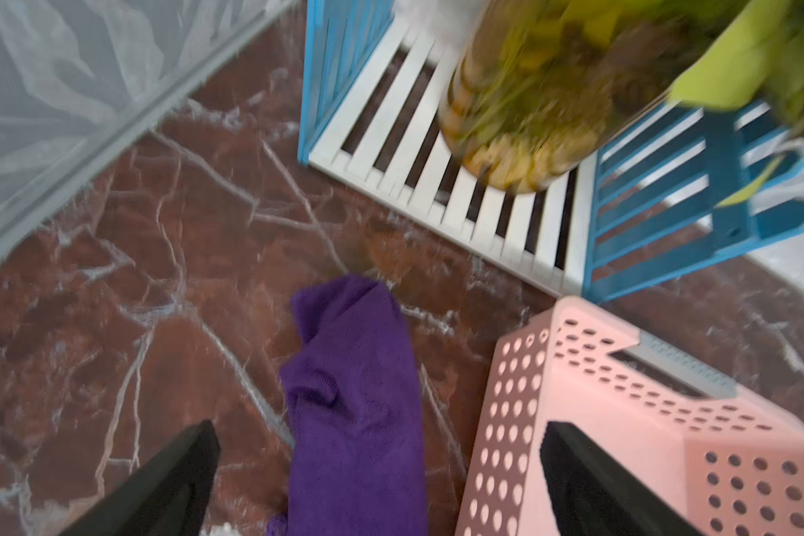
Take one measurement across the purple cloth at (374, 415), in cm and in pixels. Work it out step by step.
Physical span ~ 8.3 cm
Opposite edges: (290, 419), (420, 413)
Apparent span = sqrt((420 - 290)**2 + (419 - 413)**2) = 130 px
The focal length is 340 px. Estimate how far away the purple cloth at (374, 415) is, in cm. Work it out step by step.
Depth = focal length * physical span / apparent span = 340 * 8.3 / 130 = 21.7 cm
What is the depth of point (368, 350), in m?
0.219
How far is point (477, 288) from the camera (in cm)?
30.5
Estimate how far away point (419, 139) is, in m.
0.328
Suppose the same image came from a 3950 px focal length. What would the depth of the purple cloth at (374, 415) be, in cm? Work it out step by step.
Depth = focal length * physical span / apparent span = 3950 * 8.3 / 130 = 252.2 cm
